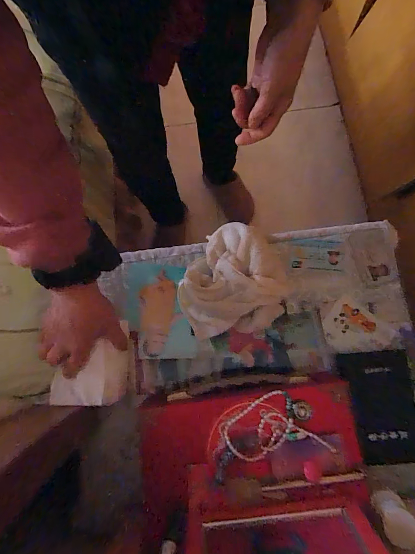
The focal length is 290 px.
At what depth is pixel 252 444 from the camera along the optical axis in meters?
0.346

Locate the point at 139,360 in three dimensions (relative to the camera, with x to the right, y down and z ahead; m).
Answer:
(-0.101, 0.124, 0.446)

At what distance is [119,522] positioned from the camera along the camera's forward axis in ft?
1.182

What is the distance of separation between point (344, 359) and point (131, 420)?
318mm

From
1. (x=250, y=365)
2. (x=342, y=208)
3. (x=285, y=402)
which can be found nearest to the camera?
(x=285, y=402)

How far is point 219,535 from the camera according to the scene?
0.322 metres

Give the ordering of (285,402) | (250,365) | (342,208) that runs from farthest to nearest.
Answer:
(342,208) > (250,365) > (285,402)

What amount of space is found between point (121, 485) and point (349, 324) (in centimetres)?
38.0

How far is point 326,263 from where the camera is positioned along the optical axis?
1.501 feet

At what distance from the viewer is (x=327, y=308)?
44.9 cm

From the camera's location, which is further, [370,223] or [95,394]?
[370,223]

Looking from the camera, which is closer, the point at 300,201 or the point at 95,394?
the point at 95,394

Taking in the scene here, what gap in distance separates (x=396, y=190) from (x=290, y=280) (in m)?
0.475

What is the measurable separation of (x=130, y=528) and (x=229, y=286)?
12.25 inches

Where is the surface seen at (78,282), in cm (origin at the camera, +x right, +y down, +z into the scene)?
(-14.9, 0.5, 34.5)

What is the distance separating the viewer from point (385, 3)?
0.658 meters

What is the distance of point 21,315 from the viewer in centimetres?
43.1

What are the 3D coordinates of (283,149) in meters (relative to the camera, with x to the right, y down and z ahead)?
(0.274, -0.456, 1.026)

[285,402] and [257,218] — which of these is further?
[257,218]

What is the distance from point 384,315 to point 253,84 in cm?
37.3

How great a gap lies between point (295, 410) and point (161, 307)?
0.771 feet

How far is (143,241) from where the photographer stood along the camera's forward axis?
87.5 cm

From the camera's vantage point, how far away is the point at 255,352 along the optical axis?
1.440 feet
